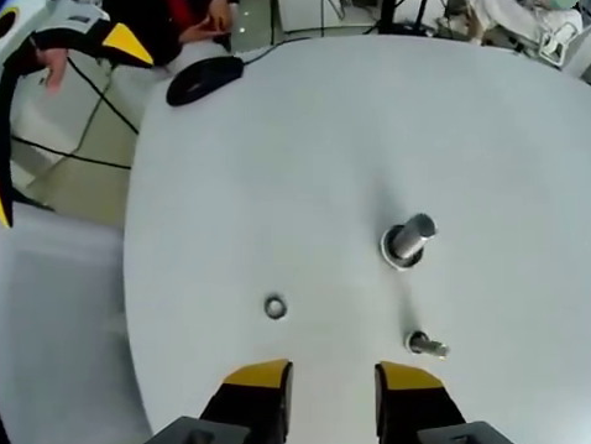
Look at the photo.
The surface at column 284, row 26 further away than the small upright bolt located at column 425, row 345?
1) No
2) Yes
2)
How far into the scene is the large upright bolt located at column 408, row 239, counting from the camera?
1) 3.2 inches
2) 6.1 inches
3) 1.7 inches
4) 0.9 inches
2)
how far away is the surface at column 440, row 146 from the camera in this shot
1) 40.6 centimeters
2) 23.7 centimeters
2)
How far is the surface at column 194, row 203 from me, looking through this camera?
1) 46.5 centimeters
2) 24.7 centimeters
2)
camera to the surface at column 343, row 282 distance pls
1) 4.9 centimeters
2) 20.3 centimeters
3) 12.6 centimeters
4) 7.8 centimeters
2)
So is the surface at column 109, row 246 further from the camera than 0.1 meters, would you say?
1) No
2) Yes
2)
